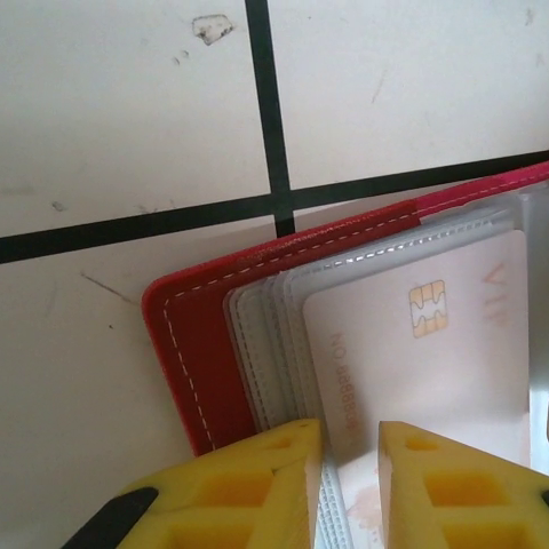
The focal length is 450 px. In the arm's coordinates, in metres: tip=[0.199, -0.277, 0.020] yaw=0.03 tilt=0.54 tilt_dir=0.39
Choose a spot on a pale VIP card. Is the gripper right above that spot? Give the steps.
Pale VIP card: pixel (420, 342)
Going straight down, the gripper lands at: (349, 441)
Error right in the picture ≈ 0.017 m
Error up in the picture ≈ 0.020 m
Picture right, in the arm's axes = (cos(yaw), sin(yaw)) = (cos(0.03), sin(0.03)) = (1.000, 0.030)
Picture up, in the arm's axes = (-sin(yaw), cos(yaw)) = (-0.030, 1.000)
Move = error right × picture right + error up × picture up = 0.017 × (1.000, 0.030) + 0.020 × (-0.030, 1.000) = (0.016, 0.021) m
Goal = tip + move = (0.199, -0.277) + (0.016, 0.021) = (0.215, -0.256) m
Length of the move = √(0.016² + 0.021²) = 0.026 m
Lined up (within 0.02 m)? 0.026 ≥ 0.02, so no
